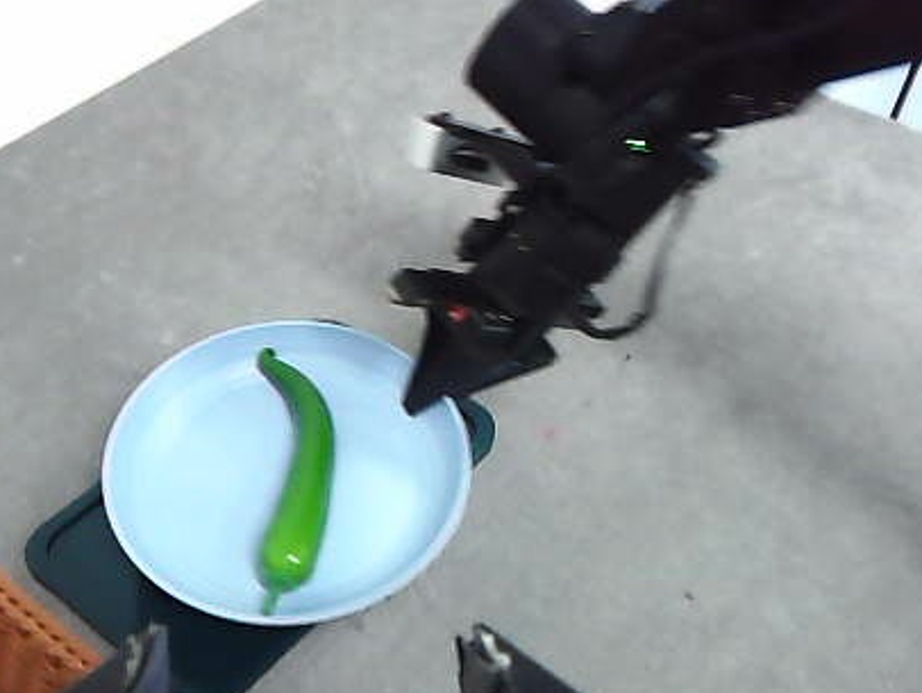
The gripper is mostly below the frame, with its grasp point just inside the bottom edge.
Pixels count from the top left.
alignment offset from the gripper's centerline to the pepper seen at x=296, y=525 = 11 millimetres left and 165 millimetres down.
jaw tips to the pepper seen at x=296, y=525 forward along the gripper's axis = 404 millimetres.
